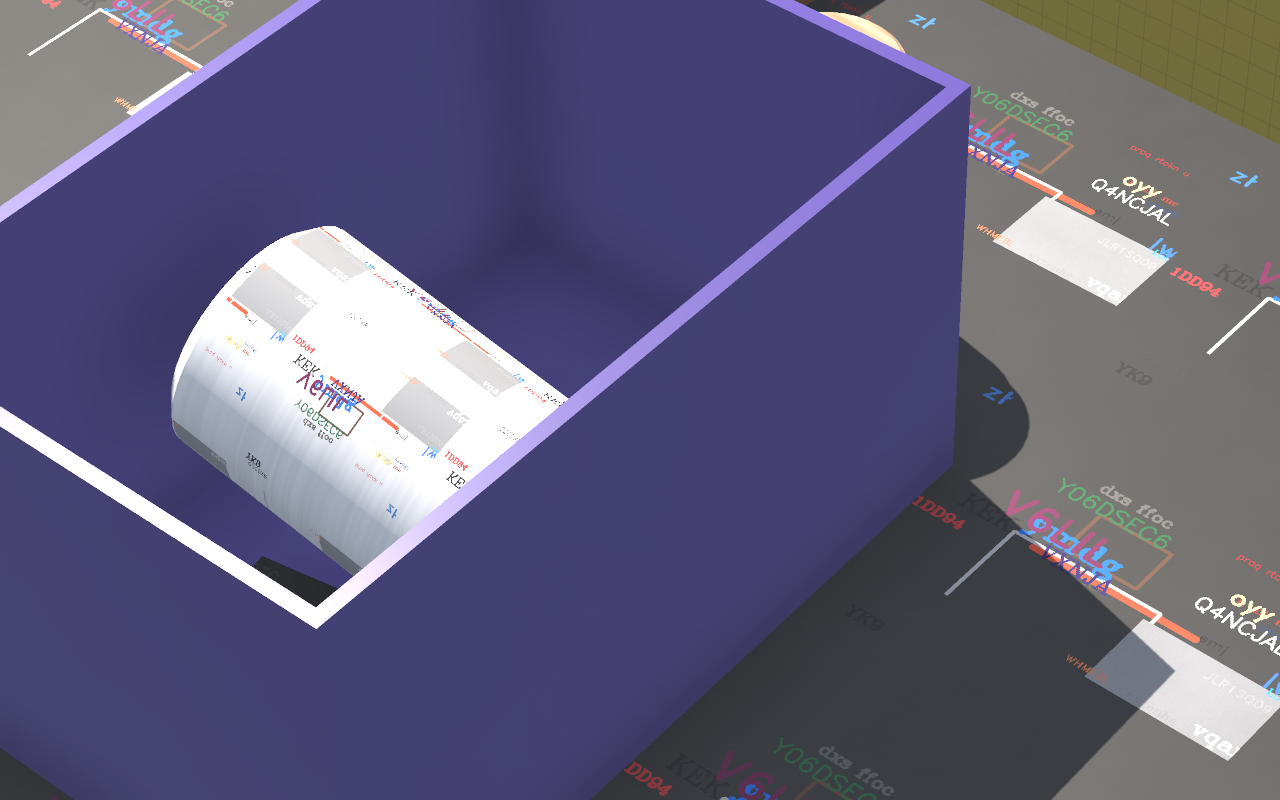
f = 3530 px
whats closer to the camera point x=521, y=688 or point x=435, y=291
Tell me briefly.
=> In the comparison between point x=521, y=688 and point x=435, y=291, the closer to the camera is point x=521, y=688.
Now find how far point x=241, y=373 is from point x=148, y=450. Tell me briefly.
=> Point x=148, y=450 and point x=241, y=373 are 10 cm apart.
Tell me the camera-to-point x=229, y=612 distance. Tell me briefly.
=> Point x=229, y=612 sits 99 cm from the camera.
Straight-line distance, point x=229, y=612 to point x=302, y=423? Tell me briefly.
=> Going straight from point x=229, y=612 to point x=302, y=423 covers 13 cm.
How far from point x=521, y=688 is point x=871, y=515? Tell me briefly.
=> Straight-line distance, point x=871, y=515 to point x=521, y=688: 19 cm.
